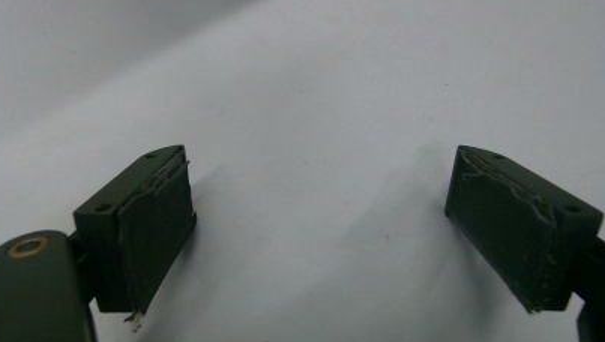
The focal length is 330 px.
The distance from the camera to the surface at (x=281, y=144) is 0.113 metres.
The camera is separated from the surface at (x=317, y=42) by 0.134 metres.
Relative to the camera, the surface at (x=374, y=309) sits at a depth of 0.092 metres.
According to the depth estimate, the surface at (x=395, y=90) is 0.124 metres from the camera.
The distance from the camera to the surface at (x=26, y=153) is 0.109 metres.
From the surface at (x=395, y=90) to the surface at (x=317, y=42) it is 0.038 metres.
